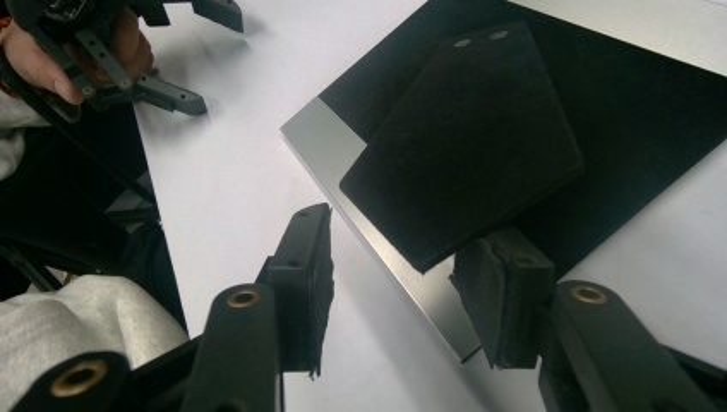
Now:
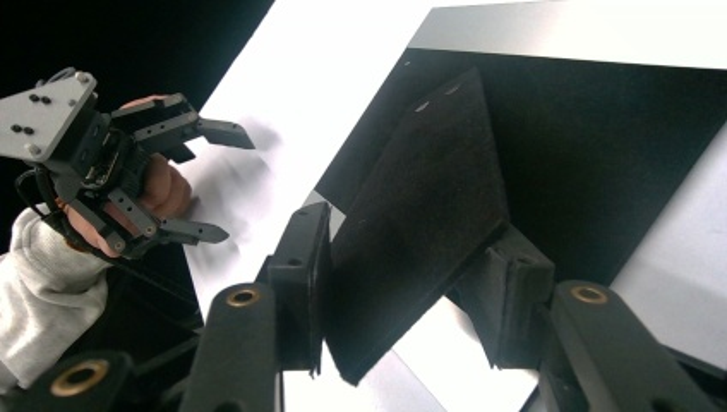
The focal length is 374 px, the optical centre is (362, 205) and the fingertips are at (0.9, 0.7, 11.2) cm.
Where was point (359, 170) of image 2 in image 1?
[375, 90]
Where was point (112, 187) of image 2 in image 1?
[81, 26]
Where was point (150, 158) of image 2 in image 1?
[120, 10]
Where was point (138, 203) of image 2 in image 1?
[110, 52]
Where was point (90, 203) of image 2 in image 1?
[52, 36]
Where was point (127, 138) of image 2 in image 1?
out of view
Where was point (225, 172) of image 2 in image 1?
[196, 49]
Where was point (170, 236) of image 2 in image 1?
[145, 95]
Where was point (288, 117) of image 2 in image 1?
[285, 8]
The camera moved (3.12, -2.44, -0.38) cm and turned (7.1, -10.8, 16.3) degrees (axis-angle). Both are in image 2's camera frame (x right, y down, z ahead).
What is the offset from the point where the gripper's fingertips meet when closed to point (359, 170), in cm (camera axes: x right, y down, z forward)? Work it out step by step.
Match in image 1: (375, 90)
Lens distortion: small
Corrected for the turn = (375, 90) rotated by (-7.1, 10.8, -16.3) degrees = (418, 128)
Parallax in x = 418 − 359 = 59 px
Pixels from centre = 418 − 362 = 56 px
Depth = (focal length × move right − pixels from centre × move ahead) / parallax = (374 × 3.12 − 56 × (-0.38)) / 59 = (1166.88 − (-21.28)) / 59 = 1188.16 / 59 = 20.1 cm
Right of the camera = (x − centre x) × depth / focal length = (359 − 362) × 20.1 / 374 = -0.2 cm
Down from the camera = (y − centre y) × depth / focal length = (170 − 205) × 20.1 / 374 = -1.9 cm
From the fingertips = (right, down, depth) − fingertips = (-0.2, -1.9, 20.1) − (0.9, 0.7, 11.2) = (-1.1, -2.6, 8.9) cm
Between the fingers? no
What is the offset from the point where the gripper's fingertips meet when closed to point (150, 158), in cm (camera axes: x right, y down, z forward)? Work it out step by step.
Match in image 1: (120, 10)
Lens distortion: small
Corrected for the turn = (120, 10) rotated by (-7.1, 10.8, -16.3) degrees = (186, 136)
Parallax in x = 186 − 150 = 36 px
Pixels from centre = 186 − 362 = -176 px
Depth = (focal length × move right − pixels from centre × move ahead) / parallax = (374 × 3.12 − (-176) × (-0.38)) / 36 = (1166.88 − 66.88) / 36 = 1100 / 36 = 30.6 cm
Right of the camera ≈ -17.6 cm
Down from the camera ≈ -3.9 cm
From the fingertips = (right, down, depth) − fingertips = (-17.6, -3.9, 30.6) − (0.9, 0.7, 11.2) = (-18.5, -4.6, 19.4) cm
Between the fingers? no
